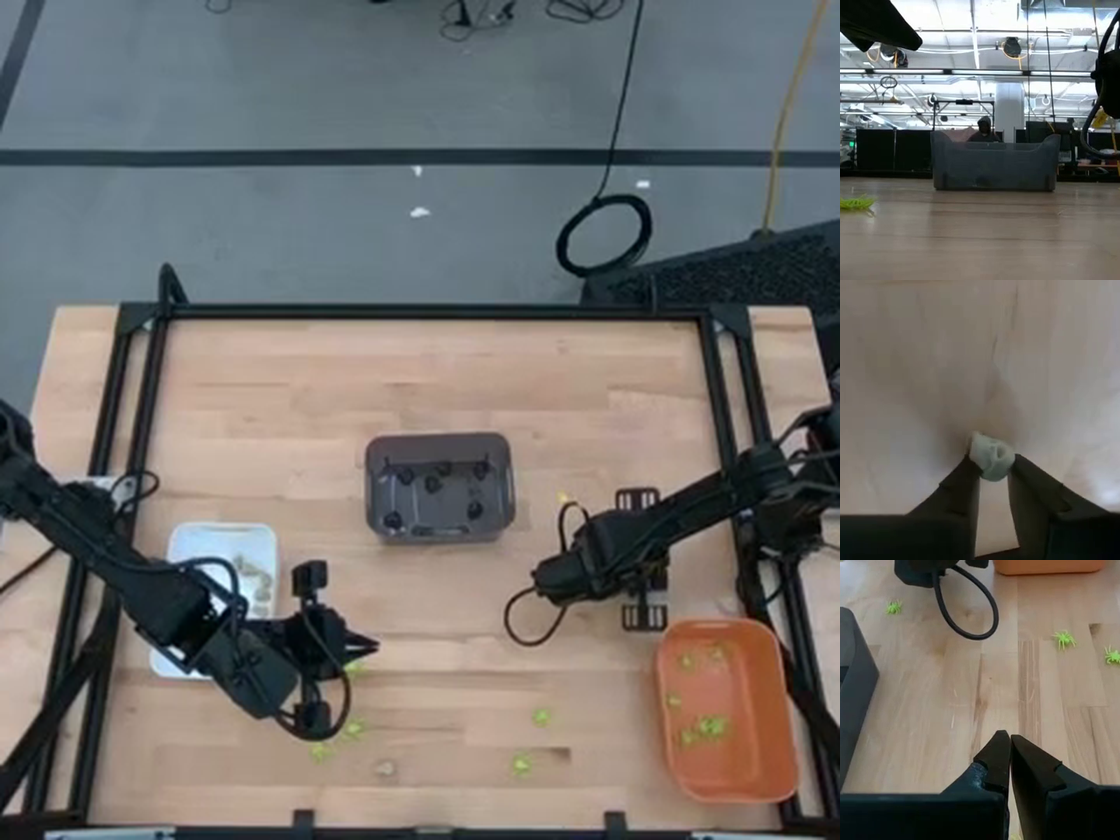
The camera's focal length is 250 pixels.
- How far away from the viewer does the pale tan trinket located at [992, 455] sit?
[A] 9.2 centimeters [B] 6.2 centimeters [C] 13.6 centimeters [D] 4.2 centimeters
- A
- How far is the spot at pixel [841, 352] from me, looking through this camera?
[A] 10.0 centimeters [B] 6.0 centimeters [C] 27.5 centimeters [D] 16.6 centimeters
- B
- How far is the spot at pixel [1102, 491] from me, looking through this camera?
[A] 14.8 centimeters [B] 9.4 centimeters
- A
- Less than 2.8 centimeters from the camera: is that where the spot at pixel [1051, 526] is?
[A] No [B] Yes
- A
